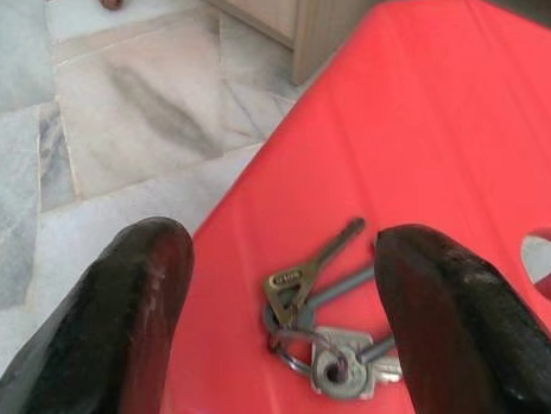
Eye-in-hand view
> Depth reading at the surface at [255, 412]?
16.8 centimeters
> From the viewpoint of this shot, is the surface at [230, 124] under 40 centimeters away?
no
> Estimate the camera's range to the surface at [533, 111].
23.6 centimeters
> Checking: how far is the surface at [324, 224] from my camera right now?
20.3 centimeters
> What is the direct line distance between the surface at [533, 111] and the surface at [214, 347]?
19.0 centimeters
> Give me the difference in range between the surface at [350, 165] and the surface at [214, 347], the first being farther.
3.9 centimeters
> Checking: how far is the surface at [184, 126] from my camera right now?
75.5 centimeters
